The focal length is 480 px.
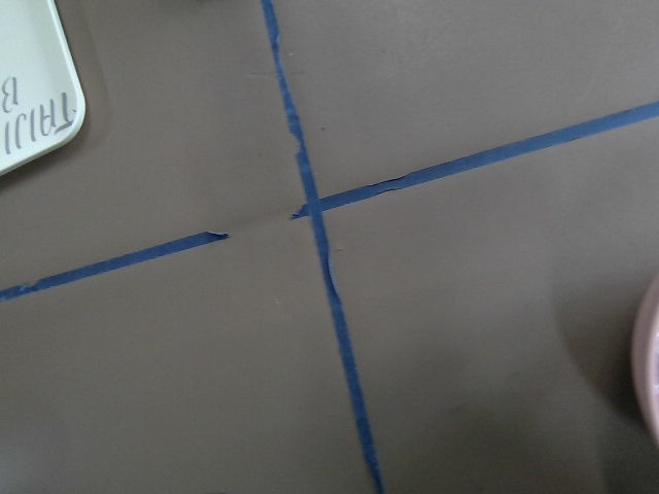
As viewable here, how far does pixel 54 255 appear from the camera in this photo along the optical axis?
42.0 cm

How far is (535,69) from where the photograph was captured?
345 mm

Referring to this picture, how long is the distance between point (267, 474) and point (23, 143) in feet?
1.181

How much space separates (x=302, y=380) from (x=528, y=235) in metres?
0.201

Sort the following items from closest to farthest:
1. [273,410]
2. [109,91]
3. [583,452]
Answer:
1. [583,452]
2. [273,410]
3. [109,91]

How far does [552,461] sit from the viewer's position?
1.083 feet

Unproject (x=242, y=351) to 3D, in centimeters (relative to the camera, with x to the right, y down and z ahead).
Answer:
(-7.1, 8.5, 38.1)

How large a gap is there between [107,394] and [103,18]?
329 millimetres

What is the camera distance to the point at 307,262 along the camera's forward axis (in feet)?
1.225

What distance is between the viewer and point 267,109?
0.386 metres

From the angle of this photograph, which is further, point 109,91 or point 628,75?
point 109,91

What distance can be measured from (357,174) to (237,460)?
0.805 ft

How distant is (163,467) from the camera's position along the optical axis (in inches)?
15.36

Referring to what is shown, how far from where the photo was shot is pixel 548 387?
0.333 metres

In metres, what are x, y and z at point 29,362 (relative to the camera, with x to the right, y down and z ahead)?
(-0.267, 0.104, 0.420)

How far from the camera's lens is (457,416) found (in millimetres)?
345

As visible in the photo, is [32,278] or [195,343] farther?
[32,278]

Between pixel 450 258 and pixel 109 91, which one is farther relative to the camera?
pixel 109 91

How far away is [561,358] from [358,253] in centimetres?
16.1

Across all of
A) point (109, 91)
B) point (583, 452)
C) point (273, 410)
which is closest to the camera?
point (583, 452)

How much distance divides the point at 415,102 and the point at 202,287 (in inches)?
8.82

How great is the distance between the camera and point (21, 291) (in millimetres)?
425

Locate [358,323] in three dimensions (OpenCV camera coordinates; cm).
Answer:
(2.1, 6.0, 36.3)
